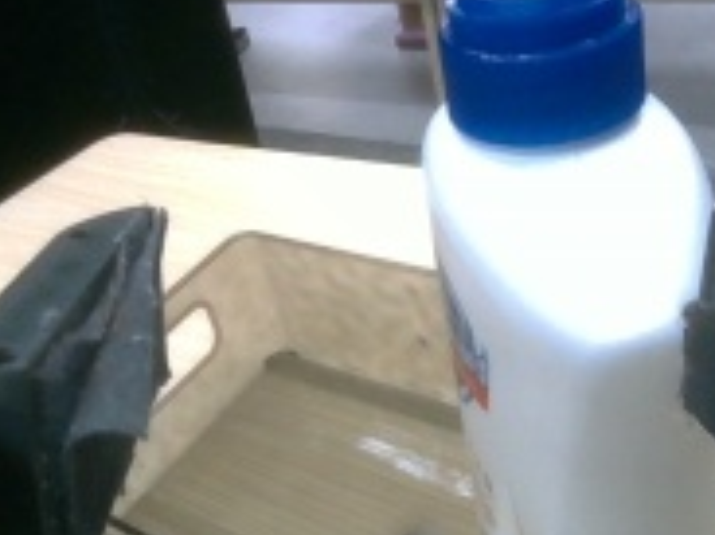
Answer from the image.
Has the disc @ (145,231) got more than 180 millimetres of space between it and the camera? disc not found
Find the bin and give the pixel. (209,322)
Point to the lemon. not in view
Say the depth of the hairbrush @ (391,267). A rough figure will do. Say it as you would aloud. not in view
Looking at this photo, what's the depth of point (529,240)? A rough figure will do. Say it as you would aloud. one hundred forty-two millimetres
